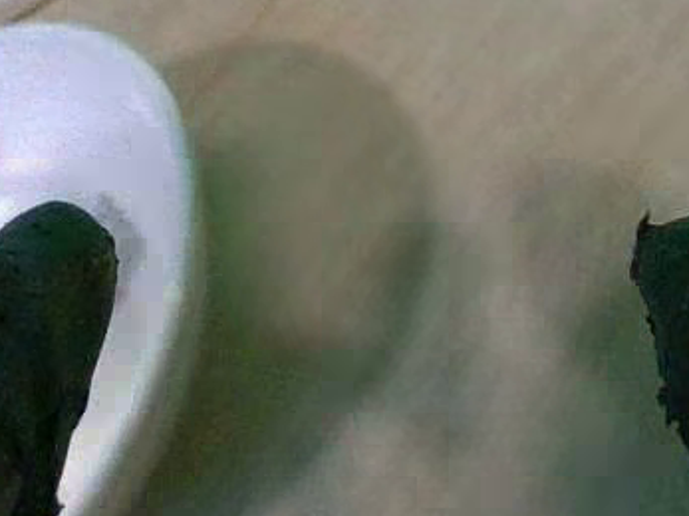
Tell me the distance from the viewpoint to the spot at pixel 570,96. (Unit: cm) 19.8 centimetres.
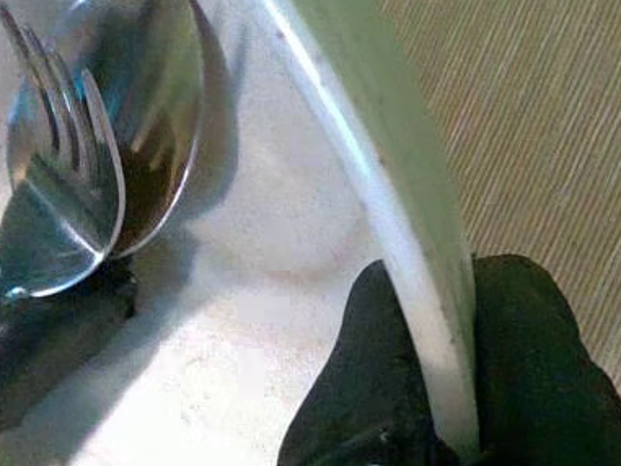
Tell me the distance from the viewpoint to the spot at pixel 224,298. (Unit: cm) 14.1 centimetres.
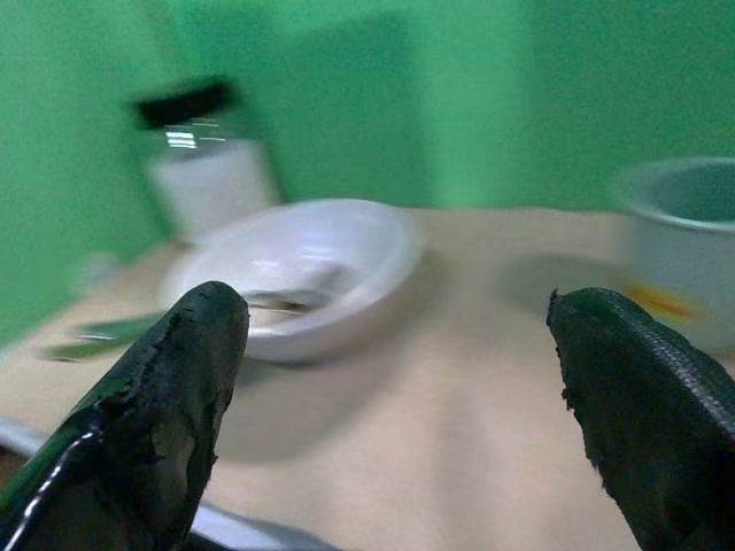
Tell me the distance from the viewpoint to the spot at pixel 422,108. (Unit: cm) 37.6 centimetres.
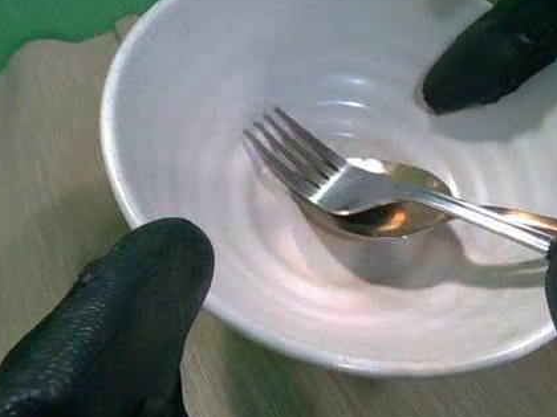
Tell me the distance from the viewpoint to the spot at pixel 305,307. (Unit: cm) 18.8 centimetres.
